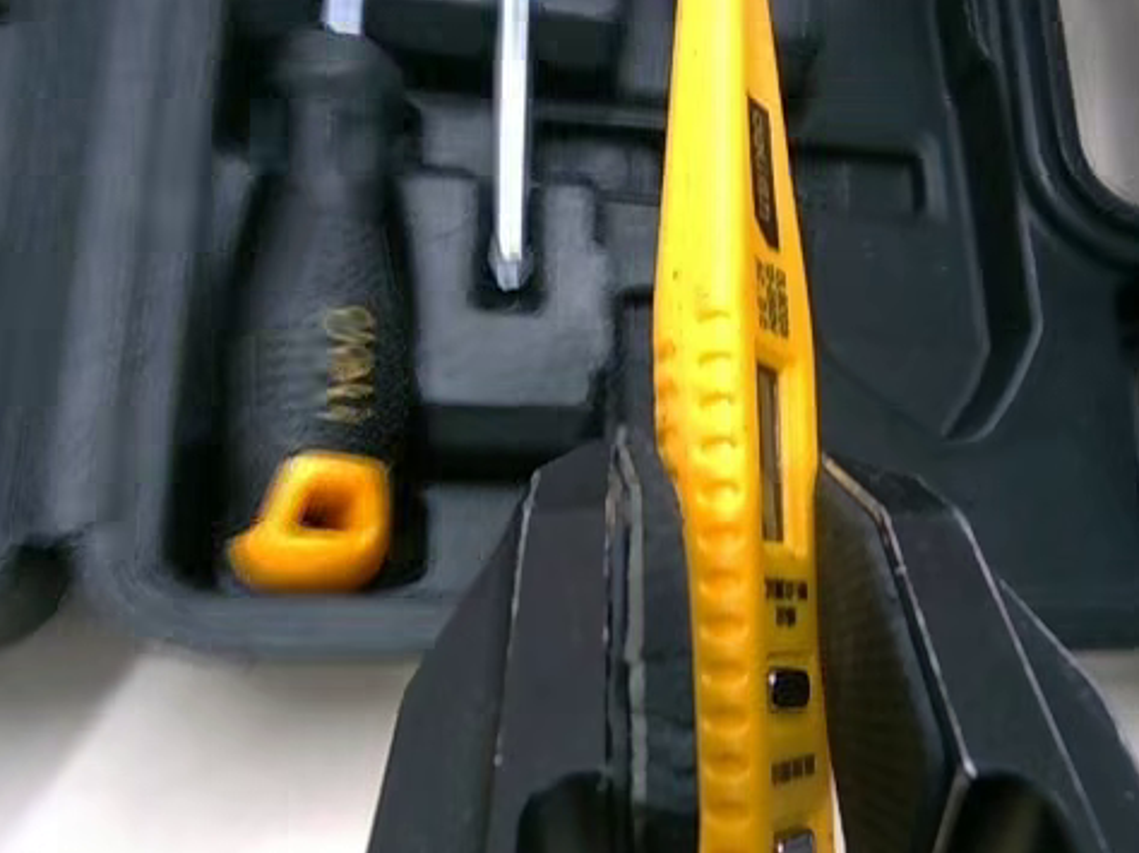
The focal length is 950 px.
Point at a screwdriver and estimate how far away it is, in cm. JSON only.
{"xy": [323, 366], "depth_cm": 12.2}
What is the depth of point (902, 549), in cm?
7.2
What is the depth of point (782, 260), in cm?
9.8
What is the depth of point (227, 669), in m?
0.121
